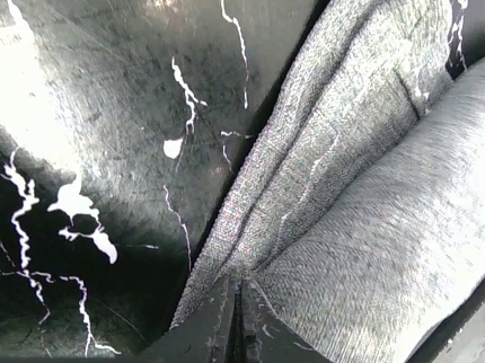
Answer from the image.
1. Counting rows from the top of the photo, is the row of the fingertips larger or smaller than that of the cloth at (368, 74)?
larger
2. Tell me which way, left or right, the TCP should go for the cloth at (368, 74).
right
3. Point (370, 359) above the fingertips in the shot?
no
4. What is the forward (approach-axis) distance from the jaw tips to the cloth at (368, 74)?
6.6 cm
